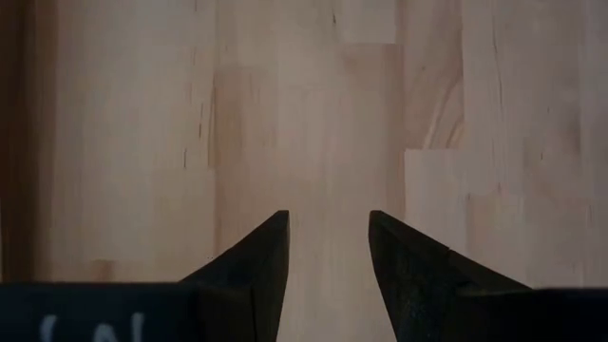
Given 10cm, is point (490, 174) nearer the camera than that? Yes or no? No.
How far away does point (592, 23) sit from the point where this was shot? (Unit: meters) 0.232
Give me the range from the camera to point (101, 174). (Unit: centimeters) 20.5
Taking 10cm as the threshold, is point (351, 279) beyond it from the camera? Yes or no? Yes.
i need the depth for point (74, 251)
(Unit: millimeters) 203
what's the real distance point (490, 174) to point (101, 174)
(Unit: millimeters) 274
